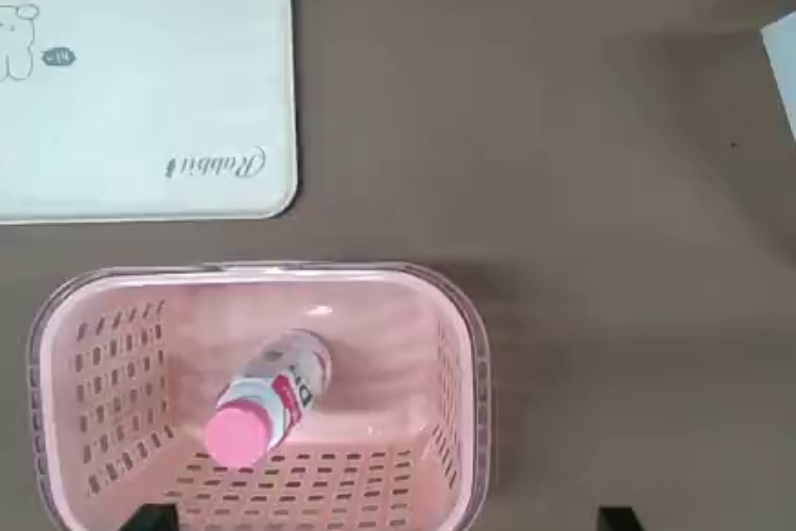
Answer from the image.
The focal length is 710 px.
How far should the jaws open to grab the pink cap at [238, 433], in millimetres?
42 millimetres

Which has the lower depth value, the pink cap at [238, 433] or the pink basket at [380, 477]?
the pink cap

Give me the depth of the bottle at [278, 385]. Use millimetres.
479 millimetres

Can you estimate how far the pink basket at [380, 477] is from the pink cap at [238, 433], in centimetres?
17.5 centimetres

